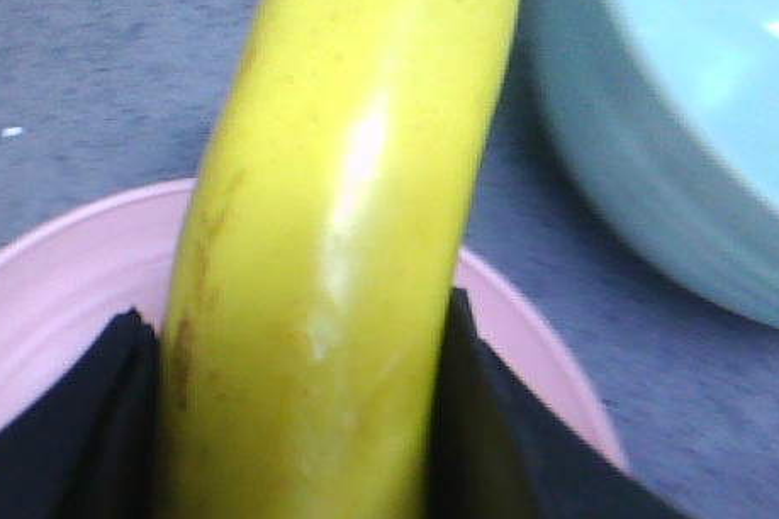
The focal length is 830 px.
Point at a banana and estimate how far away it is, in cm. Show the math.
Location: (316, 253)
Endpoints: (189, 211), (455, 255)
Size in pixels = sqrt((455 - 189)^2 + (255 - 211)^2) = 270 px
Real size: about 3.5 cm
Distance = focal length * real size / size in pixels = 830 * 3.5 / 270 = 10.8 cm
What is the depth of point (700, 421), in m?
0.258
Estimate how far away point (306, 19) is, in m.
0.108
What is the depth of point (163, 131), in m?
0.267
